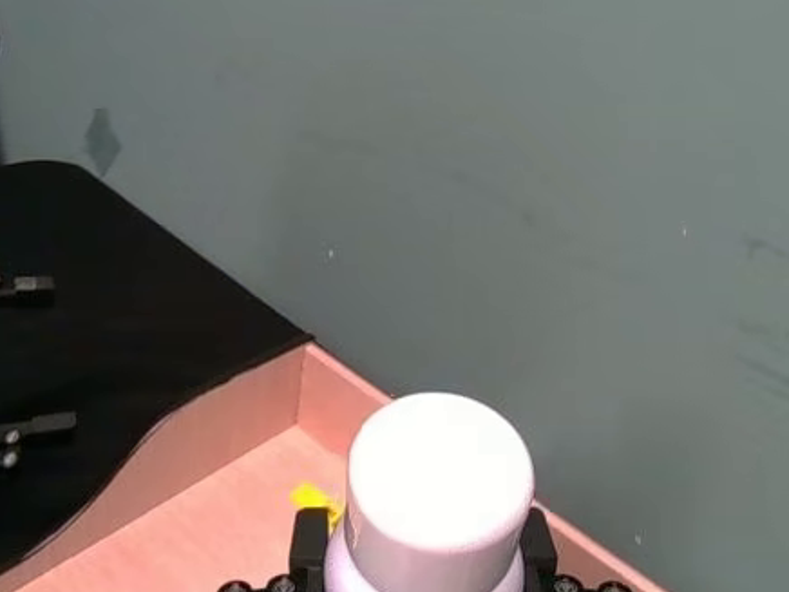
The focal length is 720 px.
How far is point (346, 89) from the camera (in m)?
0.483
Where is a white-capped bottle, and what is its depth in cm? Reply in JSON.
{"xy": [424, 567], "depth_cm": 12.1}
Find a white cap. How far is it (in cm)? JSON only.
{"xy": [440, 482], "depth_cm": 12.8}
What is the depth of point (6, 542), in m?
0.390
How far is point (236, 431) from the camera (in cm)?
34.5
